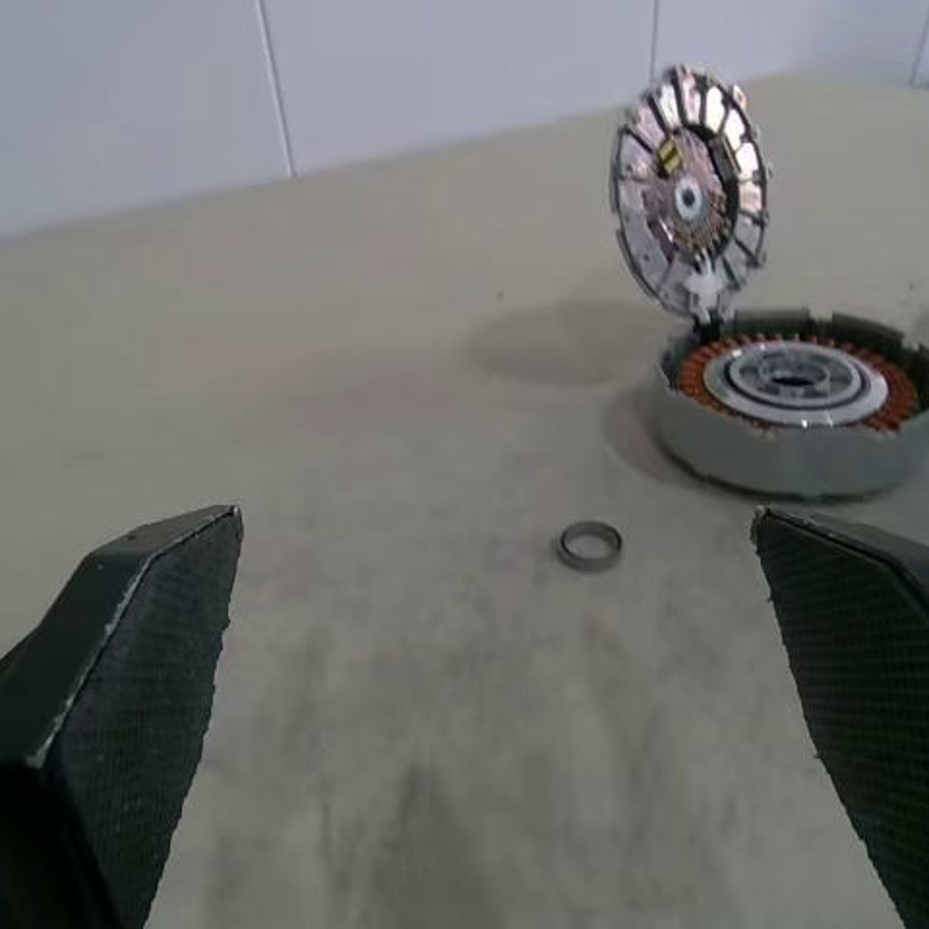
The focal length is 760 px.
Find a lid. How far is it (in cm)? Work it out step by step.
Position in the image: (689, 173)
Endpoints: (684, 315), (693, 70)
Apparent size = sqrt((693 - 684)^2 + (315 - 70)^2) = 245 px
Actual size: about 8.6 cm
Depth = focal length * actual size / apparent size = 760 * 8.6 / 245 = 26.7 cm
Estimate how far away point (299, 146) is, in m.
0.73
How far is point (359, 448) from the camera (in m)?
0.28
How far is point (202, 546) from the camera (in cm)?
9.1
